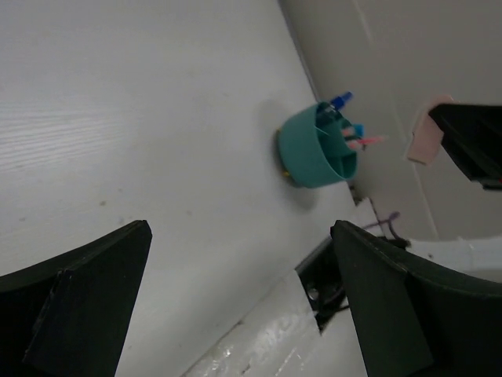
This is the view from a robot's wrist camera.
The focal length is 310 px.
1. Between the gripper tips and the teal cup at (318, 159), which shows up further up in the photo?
The teal cup at (318, 159).
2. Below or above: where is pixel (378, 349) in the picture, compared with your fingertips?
Below.
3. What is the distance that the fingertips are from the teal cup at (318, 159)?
383 mm.
